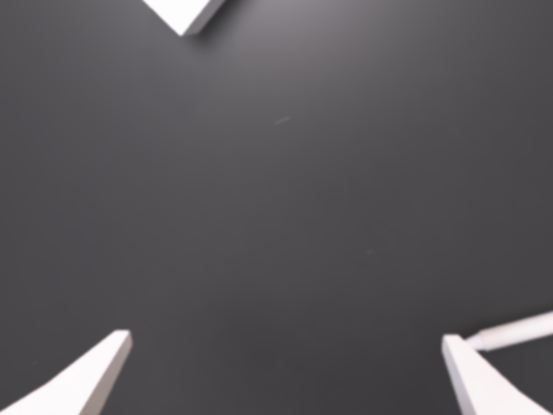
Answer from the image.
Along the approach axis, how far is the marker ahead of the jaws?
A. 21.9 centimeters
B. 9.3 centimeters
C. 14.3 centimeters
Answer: B
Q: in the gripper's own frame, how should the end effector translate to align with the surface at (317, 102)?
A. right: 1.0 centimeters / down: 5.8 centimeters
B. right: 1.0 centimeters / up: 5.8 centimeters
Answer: B
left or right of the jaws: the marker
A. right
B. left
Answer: A
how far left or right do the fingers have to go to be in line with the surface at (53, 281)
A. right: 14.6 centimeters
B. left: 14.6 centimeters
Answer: B
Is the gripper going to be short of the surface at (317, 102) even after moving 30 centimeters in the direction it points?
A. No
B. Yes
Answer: A
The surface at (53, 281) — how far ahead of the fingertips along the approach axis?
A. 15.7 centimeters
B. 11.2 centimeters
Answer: B
